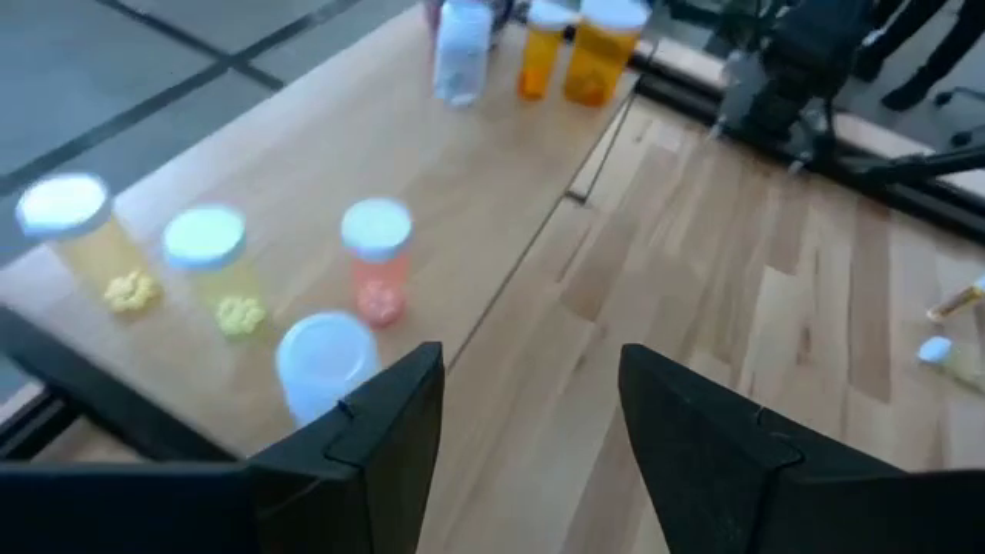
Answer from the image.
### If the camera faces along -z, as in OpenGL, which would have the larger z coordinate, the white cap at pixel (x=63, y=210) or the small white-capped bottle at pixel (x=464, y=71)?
the white cap

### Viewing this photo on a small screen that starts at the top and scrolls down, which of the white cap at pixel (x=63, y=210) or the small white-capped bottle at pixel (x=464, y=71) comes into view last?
the white cap

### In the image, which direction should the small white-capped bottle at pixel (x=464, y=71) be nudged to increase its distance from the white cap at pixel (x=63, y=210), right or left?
right

